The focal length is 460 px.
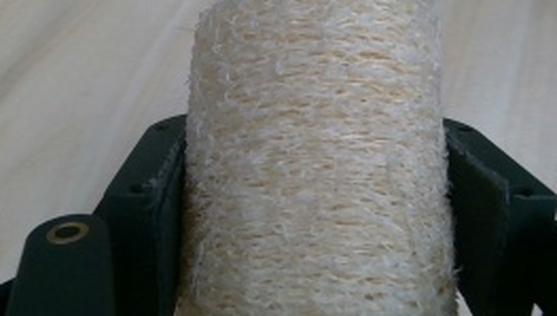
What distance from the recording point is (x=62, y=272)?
2.29 inches

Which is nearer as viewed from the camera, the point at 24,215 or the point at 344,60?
the point at 344,60

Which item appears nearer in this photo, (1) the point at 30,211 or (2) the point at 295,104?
(2) the point at 295,104

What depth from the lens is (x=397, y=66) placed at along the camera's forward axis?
6.0cm

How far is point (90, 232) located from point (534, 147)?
146 mm

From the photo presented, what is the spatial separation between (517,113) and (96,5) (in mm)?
157

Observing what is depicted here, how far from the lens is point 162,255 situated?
0.069 metres

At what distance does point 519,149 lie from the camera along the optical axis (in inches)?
6.17

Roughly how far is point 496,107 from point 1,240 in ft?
0.544

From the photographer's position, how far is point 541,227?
0.227 ft

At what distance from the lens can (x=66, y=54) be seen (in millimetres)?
158

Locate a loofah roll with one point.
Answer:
(316,174)

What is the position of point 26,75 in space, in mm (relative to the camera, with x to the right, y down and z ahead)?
(-87, -28, 154)

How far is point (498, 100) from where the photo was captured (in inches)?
6.41

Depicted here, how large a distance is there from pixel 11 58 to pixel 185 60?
0.199 ft

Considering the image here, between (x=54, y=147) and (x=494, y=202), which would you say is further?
(x=54, y=147)

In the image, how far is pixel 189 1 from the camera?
0.554 feet

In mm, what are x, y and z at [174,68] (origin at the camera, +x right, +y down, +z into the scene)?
(-36, -31, 158)
